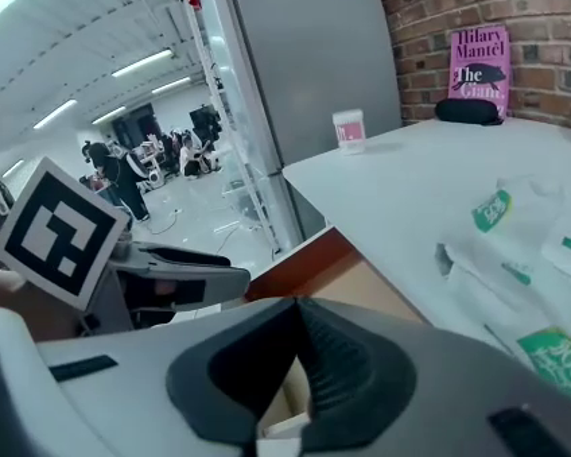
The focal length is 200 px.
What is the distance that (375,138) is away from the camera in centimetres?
39.6

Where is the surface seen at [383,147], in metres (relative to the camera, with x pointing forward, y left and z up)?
(0.337, -0.184, 0.148)

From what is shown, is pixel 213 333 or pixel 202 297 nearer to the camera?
pixel 213 333

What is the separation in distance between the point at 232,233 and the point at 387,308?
1.530 m

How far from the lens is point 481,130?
28.2cm

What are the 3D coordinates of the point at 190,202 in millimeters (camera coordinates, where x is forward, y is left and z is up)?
(2688, 1324, 332)

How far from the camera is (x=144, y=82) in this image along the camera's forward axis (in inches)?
120.83

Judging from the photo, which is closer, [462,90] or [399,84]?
[462,90]

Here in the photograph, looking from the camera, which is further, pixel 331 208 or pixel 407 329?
pixel 331 208

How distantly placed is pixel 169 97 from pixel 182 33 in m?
1.333

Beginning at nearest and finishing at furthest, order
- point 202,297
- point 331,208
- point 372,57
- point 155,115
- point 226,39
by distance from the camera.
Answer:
point 202,297, point 331,208, point 226,39, point 372,57, point 155,115

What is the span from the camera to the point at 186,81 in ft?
11.033

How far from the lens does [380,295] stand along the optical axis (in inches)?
14.53

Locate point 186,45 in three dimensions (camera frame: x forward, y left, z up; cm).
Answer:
(295.2, 211.0, 365.4)

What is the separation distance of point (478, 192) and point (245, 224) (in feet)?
4.360

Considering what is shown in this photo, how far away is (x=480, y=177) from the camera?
17.4 centimetres

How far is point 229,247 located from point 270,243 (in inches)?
13.56

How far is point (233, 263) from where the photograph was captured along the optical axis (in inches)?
55.40

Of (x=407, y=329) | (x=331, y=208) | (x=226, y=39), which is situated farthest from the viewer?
(x=226, y=39)

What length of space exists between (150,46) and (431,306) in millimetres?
4800

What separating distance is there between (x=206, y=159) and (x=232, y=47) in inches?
143.14

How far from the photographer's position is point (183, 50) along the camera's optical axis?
118.12 inches

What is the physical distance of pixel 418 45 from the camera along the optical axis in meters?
0.427
